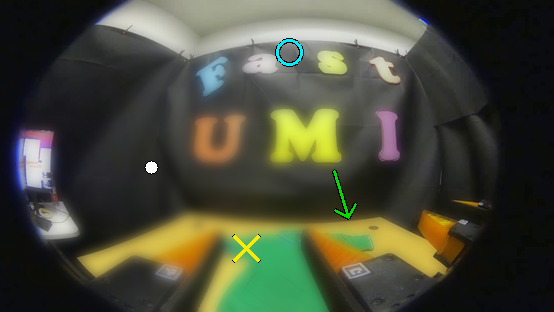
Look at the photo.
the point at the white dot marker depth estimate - 71.7 cm
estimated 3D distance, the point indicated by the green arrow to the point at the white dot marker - 112.2 cm
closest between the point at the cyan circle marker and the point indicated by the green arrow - the point indicated by the green arrow
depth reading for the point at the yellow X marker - 45.2 cm
